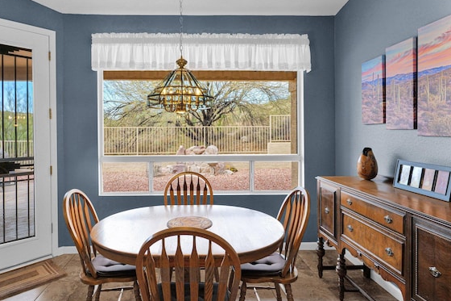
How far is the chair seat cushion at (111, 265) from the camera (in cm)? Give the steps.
Edges: (92, 259), (134, 273)
Real size ≈ 27.9 cm
Size in pixels = √((134 - 92)² + (273 - 259)²) = 44 px
Focal length ≈ 300 px
Distance = focal length · real size / size in pixels = 300 · 27.9 / 44 = 190.2 cm
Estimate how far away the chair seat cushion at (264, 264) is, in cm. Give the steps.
Edges: (242, 272), (284, 257)
Real size ≈ 28.9 cm
Size in pixels = √((284 - 242)² + (272 - 257)²) = 45 px
Distance = focal length · real size / size in pixels = 300 · 28.9 / 45 = 192.7 cm
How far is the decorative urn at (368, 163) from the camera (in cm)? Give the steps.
Edges: (367, 147), (367, 180)
Real size ≈ 26.5 cm
Size in pixels = 180 - 147 = 33 px
Distance = focal length · real size / size in pixels = 300 · 26.5 / 33 = 240.9 cm
